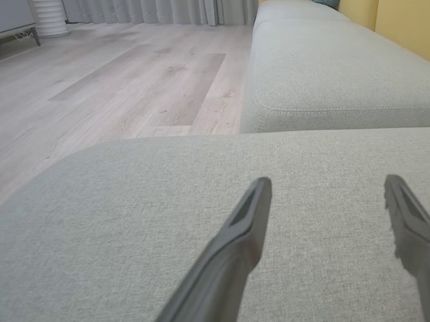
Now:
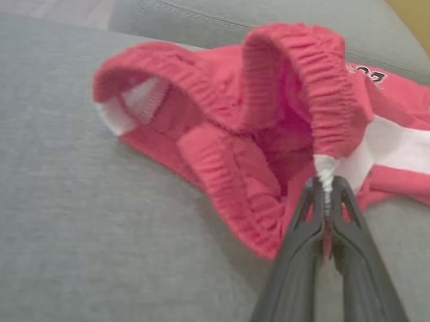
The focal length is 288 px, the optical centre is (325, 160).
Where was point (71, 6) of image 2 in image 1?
[199, 129]
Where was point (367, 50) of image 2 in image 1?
[420, 102]
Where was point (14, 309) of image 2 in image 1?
[275, 242]
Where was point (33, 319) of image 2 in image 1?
[283, 245]
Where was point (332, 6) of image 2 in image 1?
[384, 79]
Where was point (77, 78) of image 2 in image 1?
[260, 156]
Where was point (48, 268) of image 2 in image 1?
[282, 228]
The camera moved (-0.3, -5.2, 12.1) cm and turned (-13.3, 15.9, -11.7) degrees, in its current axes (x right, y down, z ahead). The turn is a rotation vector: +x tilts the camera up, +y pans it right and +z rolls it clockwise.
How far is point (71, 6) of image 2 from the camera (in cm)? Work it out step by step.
Match in image 1: (199, 129)
Lens distortion: too large to triangulate
Depth ≈ 79.1 cm
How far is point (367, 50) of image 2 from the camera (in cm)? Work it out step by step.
Match in image 1: (420, 102)
Lens distortion: small
Without the rotation = (420, 102) rotated by (13.3, -15.9, 11.7) degrees = (357, 47)
Shift in x = 357 - 367 = -10 px
Pixels from centre = 357 - 325 = 32 px
Depth = (focal length * move right - pixels from centre * move ahead) / shift = (288 * (-0.3) - 32 * 12.1) / (-10) = (-86.4 - 387.2) / (-10) = -473.6 / (-10) = 47.4 cm
